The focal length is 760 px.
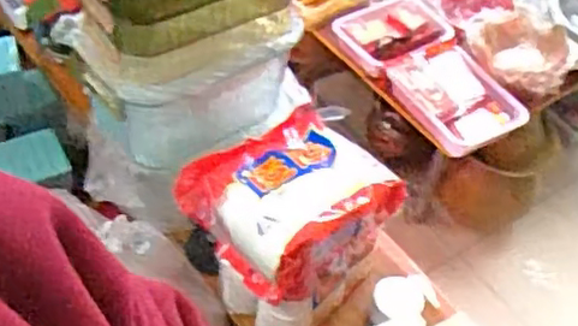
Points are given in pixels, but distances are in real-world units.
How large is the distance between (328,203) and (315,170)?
5.0 cm

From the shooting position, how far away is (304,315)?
0.958m

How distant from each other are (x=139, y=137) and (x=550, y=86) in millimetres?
1375

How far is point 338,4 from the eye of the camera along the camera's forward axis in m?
2.329

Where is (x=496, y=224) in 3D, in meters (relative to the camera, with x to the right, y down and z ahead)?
(0.649, 0.192, 2.346)

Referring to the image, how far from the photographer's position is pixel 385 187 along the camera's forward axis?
0.920 metres

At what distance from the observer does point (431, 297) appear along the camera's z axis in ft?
3.500

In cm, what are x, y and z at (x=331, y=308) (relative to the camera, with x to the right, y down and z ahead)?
(5.9, 20.3, 104.1)

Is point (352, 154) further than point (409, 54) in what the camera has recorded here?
No

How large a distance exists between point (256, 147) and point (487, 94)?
48.47 inches

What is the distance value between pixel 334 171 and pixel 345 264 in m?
0.129

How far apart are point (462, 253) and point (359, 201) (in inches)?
63.57

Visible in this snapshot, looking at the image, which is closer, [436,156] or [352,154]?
[352,154]

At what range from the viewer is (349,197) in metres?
0.881

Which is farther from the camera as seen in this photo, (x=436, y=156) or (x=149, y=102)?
(x=436, y=156)

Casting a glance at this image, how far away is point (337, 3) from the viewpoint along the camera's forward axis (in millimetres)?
2327

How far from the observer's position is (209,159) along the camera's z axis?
3.052 ft

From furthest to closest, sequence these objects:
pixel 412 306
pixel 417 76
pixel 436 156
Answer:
pixel 436 156, pixel 417 76, pixel 412 306

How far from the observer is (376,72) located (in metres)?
2.097

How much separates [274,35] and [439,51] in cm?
125.8

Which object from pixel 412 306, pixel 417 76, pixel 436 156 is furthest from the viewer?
pixel 436 156

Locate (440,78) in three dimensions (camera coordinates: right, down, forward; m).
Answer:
(0.403, -0.221, 2.024)

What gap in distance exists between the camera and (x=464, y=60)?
2.096 metres
